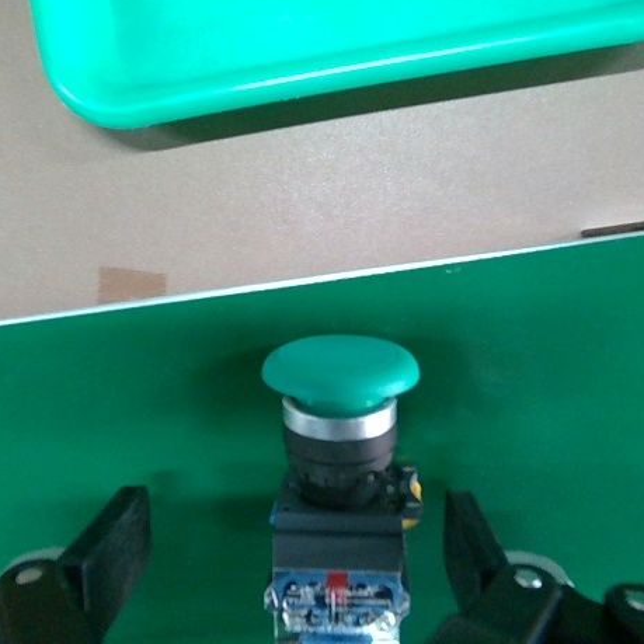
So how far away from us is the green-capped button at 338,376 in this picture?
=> 130 millimetres
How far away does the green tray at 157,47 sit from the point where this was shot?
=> 218 millimetres
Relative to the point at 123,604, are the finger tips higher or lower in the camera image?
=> higher
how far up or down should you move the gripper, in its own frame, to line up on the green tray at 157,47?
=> 158 millimetres up
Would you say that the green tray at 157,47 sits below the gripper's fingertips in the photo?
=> no
